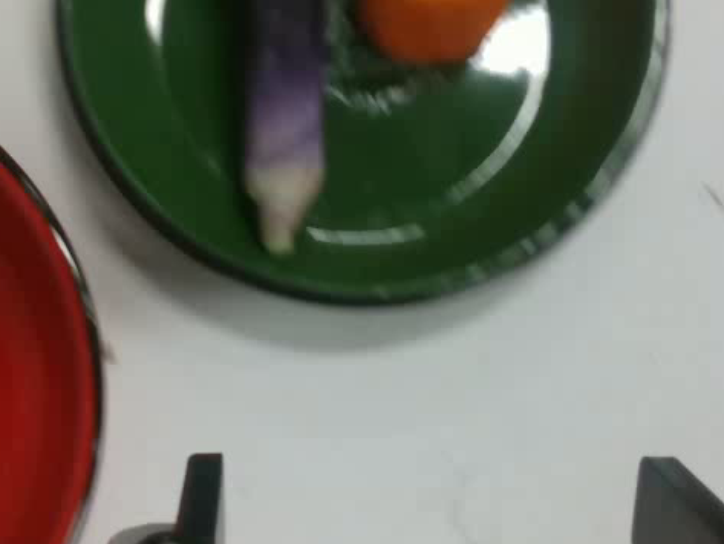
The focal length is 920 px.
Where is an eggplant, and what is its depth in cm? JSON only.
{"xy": [285, 104], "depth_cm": 33.4}
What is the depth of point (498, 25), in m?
0.37
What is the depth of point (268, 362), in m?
0.36
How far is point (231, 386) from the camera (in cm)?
35.5
